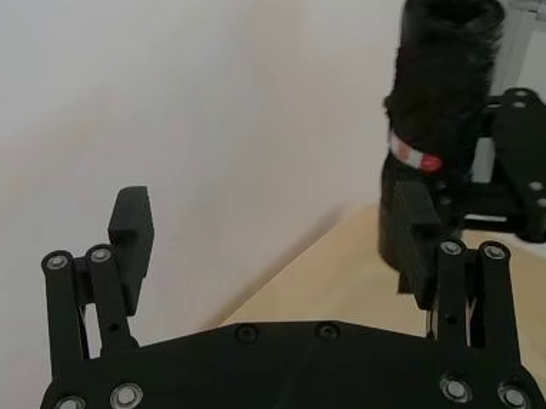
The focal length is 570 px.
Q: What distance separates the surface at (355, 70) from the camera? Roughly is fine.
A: Roughly 48 cm from the viewpoint.
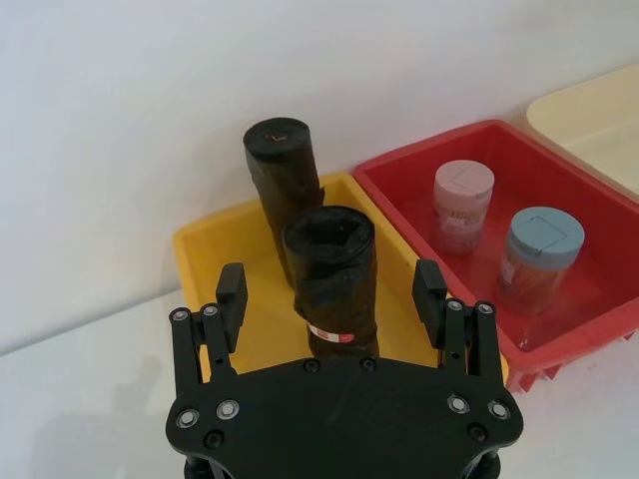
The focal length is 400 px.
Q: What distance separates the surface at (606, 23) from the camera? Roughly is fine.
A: Roughly 41 cm from the viewpoint.
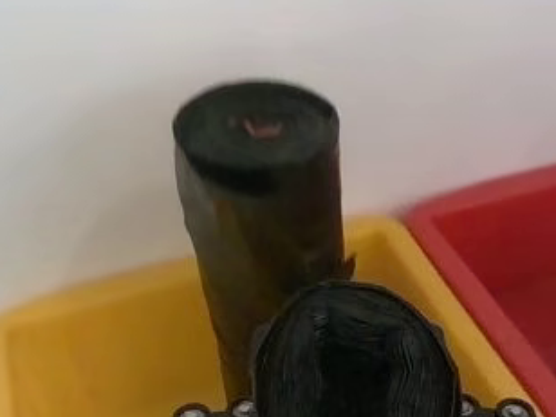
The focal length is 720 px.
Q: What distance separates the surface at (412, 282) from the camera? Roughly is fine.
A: Roughly 30 cm from the viewpoint.
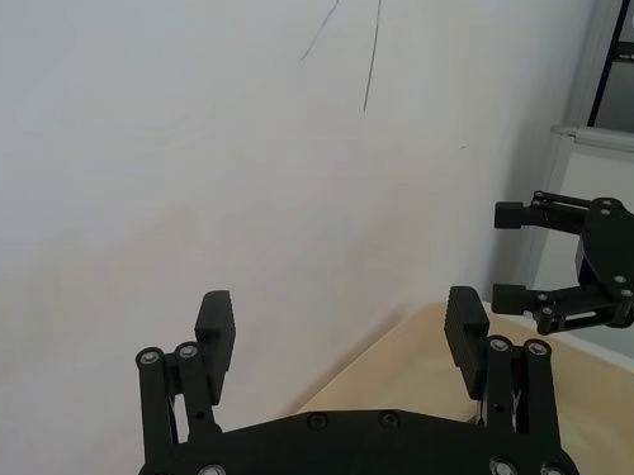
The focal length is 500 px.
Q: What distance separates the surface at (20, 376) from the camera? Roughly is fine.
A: Roughly 22 cm from the viewpoint.
